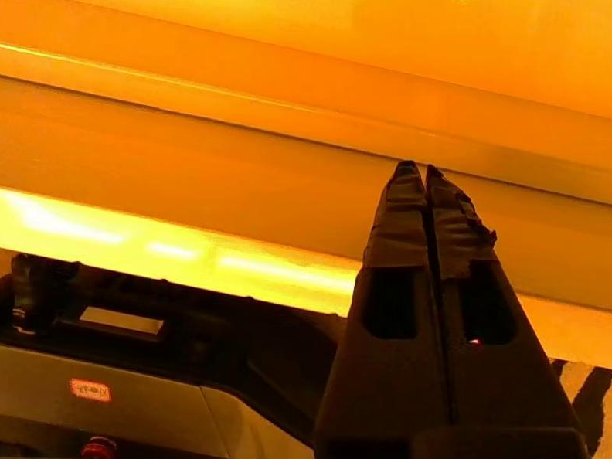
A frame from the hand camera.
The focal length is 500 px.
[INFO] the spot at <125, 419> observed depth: 427 mm
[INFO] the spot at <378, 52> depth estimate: 188 mm
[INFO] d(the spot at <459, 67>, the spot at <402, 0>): 33 mm
